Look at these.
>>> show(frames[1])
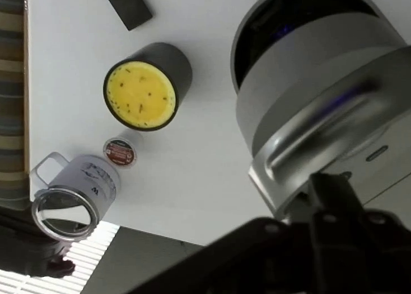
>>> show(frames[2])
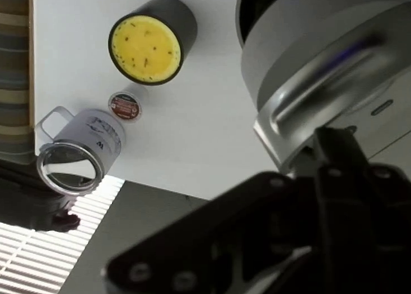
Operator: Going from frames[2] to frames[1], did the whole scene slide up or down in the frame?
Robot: down
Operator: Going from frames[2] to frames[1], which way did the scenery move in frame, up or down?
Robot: down
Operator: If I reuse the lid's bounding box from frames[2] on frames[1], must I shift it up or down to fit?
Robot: down
